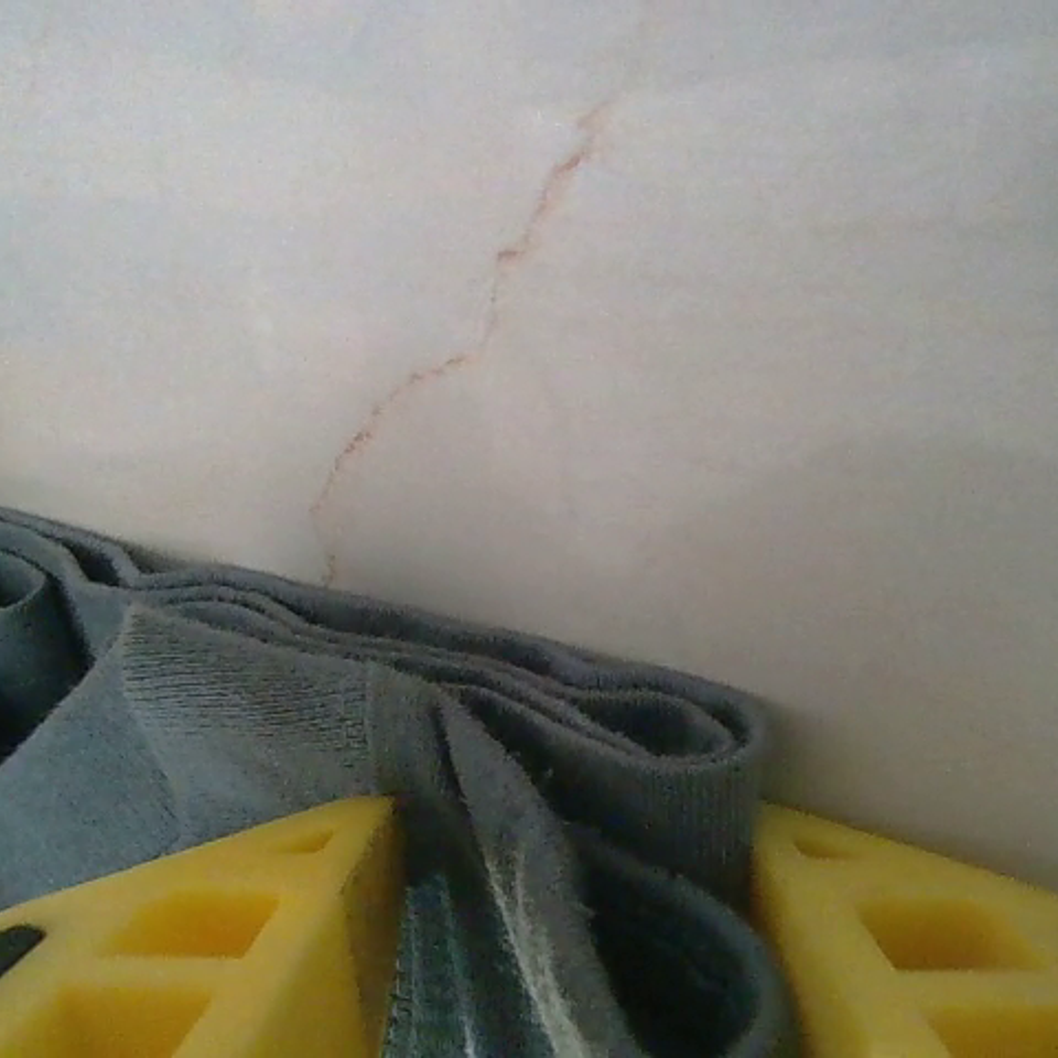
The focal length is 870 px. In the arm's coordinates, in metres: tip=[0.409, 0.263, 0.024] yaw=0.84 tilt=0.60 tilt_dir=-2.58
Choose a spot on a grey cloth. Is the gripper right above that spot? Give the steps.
Grey cloth: pixel (583, 942)
Where the gripper would land: (563, 838)
Offset right in the image: about 0.014 m
Offset up in the image: about 0.007 m (as if seen from straight overhead; perspective puts the point's pixel below the landing spot)
Image right, in the arm's axes = (cos(yaw), sin(yaw)) = (cos(0.84), sin(0.84)) = (0.667, 0.745)
Image up, in the arm's axes = (-sin(yaw), cos(yaw)) = (-0.745, 0.667)
Move = offset right * image right + offset up * image up = 0.014 * (0.667, 0.745) + 0.007 * (-0.745, 0.667) = (0.004, 0.015) m
Goal = tip + move = (0.409, 0.263) + (0.004, 0.015) = (0.413, 0.278) m
Distance to move = sqrt(0.004^2 + 0.015^2) = 0.016 m
Lined up (within 0.02 m)? 0.016 < 0.02, so yes
